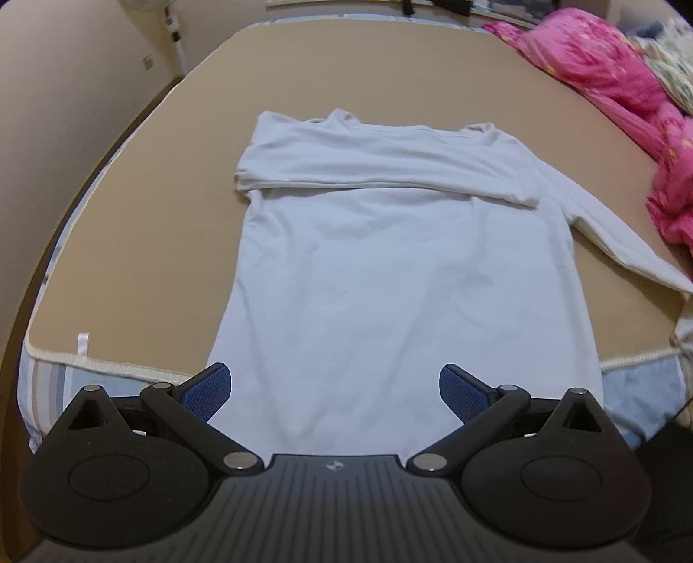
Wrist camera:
What's farther from the viewpoint: the tan bed at (389,69) or pixel (447,129)? The tan bed at (389,69) is farther.
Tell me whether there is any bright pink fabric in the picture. Yes, there is.
Depth to pixel (144,131), please. Report lengths in cm. Close to 59.0 centimeters.
Is distance camera to pixel (529,364) smaller than 60 centimeters? yes
How far does pixel (68,371) lie from the point of view of this shot? Report lengths in cm. 30.6 centimeters.
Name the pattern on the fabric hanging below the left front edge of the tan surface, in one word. Striped
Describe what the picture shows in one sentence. A white long-sleeved garment lies partly folded on a tan mattress, with a black two-fingered gripper in the foreground and bunched pink fabric at the upper right.
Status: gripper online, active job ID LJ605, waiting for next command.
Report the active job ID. LJ605
